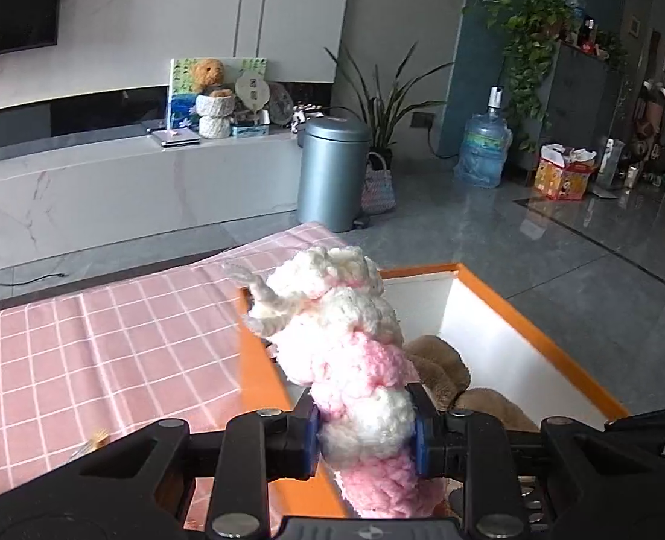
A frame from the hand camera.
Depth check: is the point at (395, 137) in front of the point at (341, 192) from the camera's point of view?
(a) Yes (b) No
(b)

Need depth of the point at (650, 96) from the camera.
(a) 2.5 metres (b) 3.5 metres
(b)

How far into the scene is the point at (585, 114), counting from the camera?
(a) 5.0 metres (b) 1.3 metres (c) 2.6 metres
(c)

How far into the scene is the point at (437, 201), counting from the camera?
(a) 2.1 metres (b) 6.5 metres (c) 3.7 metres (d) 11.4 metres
(a)

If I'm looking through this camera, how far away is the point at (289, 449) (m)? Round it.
0.1 metres

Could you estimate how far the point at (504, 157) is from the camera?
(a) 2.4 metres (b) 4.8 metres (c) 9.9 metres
(a)

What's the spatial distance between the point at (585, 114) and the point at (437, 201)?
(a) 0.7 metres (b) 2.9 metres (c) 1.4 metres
(c)

